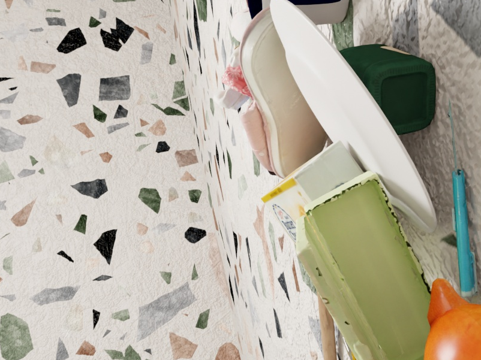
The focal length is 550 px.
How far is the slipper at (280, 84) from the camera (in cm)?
64.6
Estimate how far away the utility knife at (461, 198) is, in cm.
43.7
